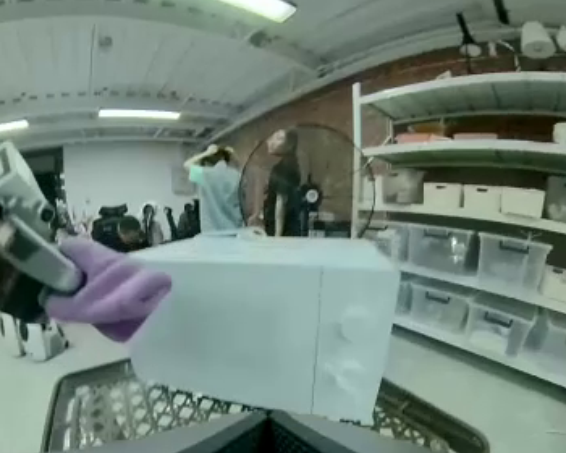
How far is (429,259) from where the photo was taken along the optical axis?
154.3 cm

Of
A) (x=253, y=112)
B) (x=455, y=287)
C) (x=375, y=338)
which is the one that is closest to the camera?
(x=375, y=338)

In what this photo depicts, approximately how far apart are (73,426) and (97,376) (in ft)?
0.490

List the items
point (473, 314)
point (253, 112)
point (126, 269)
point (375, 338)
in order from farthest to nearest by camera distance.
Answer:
point (253, 112)
point (473, 314)
point (375, 338)
point (126, 269)

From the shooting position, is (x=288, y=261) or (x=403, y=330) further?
(x=403, y=330)

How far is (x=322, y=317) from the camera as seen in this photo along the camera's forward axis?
0.294 meters

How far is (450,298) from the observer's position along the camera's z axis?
1417 millimetres

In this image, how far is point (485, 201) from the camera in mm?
1294

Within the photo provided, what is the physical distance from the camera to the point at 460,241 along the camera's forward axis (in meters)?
1.386

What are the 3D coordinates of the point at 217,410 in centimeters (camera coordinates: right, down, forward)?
(-11.5, 31.3, 33.4)

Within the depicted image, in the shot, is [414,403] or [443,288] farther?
[443,288]

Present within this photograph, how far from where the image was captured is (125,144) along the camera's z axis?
457.5 centimetres

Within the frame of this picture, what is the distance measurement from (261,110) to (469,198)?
3.378 meters

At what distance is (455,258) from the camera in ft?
4.623

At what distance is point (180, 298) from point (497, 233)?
1823 millimetres

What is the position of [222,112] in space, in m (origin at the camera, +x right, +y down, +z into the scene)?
(-1.065, -2.104, 4.386)

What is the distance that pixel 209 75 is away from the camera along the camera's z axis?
3282 millimetres

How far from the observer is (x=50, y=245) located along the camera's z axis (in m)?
0.166

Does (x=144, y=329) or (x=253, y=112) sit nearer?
(x=144, y=329)

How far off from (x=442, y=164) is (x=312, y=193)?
56.12 inches

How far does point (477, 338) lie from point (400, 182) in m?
1.197

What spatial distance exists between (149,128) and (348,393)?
5669mm

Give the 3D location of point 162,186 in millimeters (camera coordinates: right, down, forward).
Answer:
(-2548, -933, 5024)
